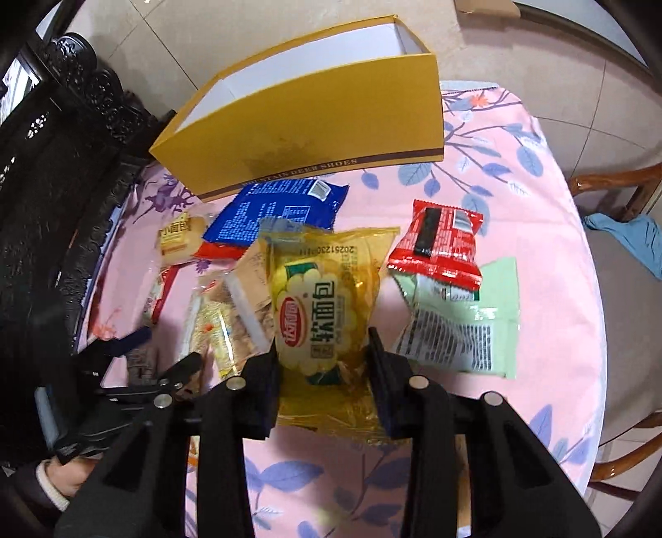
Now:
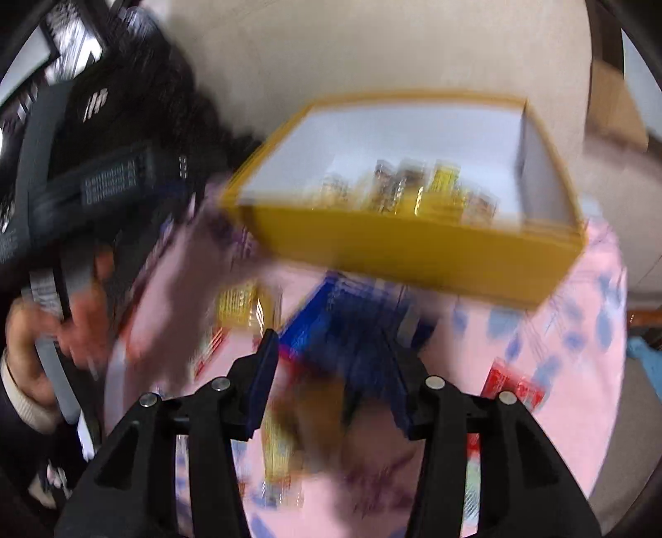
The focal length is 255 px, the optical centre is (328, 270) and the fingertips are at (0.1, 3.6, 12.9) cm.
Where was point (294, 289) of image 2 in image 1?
[218, 206]
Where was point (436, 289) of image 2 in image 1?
[341, 169]
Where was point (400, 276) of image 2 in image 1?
[306, 167]
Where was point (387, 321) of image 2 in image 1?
[297, 189]
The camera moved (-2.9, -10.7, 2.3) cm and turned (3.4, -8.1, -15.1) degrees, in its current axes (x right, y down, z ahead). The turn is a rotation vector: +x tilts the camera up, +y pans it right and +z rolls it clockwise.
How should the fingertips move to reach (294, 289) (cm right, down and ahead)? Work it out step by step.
In image 1: (218, 206)
Lens distortion: too large to triangulate
Estimated depth ≈ 30.1 cm
Right of the camera = (x - centre x) × depth / focal length = (294 - 328) × 30.1 / 255 = -4.0 cm
Down from the camera = (y - centre y) × depth / focal length = (289 - 270) × 30.1 / 255 = 2.2 cm
From the fingertips = (right, down, depth) - fingertips = (-4.0, 2.2, 30.1) - (0.1, 3.6, 12.9) = (-4.1, -1.4, 17.2) cm
If I closed now, would that point be between the fingertips? no
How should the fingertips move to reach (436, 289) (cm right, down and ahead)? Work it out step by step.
In image 1: (341, 169)
Lens distortion: too large to triangulate
Estimated depth ≈ 22.6 cm
Right of the camera ≈ 10.3 cm
Down from the camera ≈ 1.7 cm
From the fingertips = (right, down, depth) - fingertips = (10.3, 1.7, 22.6) - (0.1, 3.6, 12.9) = (10.2, -1.9, 9.7) cm
If I closed now, would that point be between the fingertips? no
